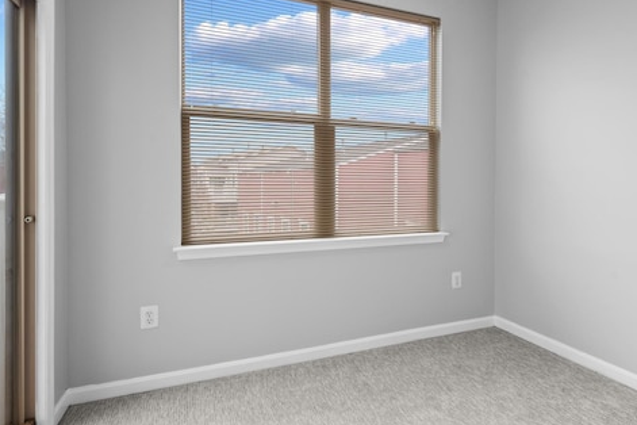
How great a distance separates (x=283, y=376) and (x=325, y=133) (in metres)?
1.58

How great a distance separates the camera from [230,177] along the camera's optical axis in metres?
2.60

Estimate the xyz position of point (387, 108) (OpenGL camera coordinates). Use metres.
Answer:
(0.52, 0.77, -2.96)

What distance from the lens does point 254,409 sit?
7.30 feet

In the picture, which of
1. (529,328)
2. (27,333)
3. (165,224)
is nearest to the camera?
(27,333)

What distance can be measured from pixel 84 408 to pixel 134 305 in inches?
21.5

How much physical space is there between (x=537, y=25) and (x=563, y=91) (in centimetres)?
57

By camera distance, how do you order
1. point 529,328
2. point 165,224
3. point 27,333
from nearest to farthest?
point 27,333 → point 165,224 → point 529,328

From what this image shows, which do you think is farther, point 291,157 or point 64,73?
point 291,157

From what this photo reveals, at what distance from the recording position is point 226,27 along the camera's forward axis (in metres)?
2.54

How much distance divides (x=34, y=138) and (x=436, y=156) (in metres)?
2.47

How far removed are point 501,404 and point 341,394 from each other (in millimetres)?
863

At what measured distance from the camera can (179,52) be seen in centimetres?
242

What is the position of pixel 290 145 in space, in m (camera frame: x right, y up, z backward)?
(-0.18, 0.45, -2.72)

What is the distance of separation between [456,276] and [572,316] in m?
0.84

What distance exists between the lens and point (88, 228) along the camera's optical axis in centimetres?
235

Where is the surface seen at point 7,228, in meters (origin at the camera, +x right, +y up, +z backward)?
(-1.29, -0.06, -1.85)

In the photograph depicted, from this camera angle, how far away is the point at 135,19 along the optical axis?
2.33m

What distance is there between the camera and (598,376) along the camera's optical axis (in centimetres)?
242

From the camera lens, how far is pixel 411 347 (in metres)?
2.96

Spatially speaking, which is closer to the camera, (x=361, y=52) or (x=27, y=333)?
(x=27, y=333)

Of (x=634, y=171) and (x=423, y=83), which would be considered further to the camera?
(x=423, y=83)

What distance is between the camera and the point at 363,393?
2345mm
